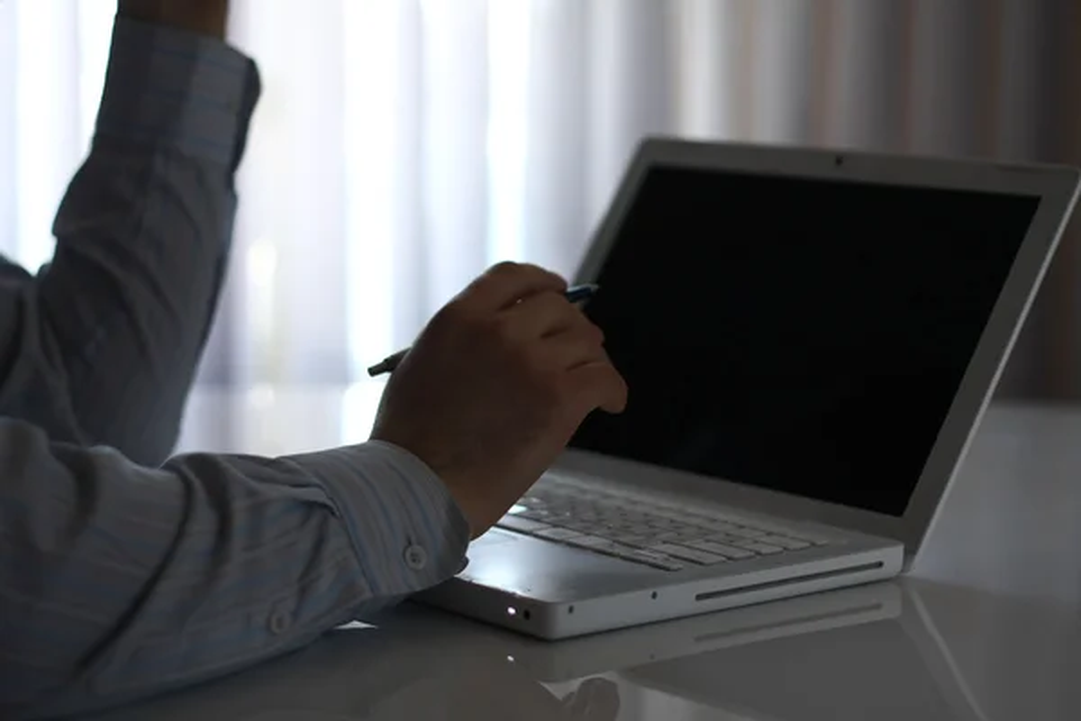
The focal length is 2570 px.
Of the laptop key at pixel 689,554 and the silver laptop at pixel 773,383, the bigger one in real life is the silver laptop.
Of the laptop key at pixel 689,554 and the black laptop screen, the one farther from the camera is the black laptop screen.
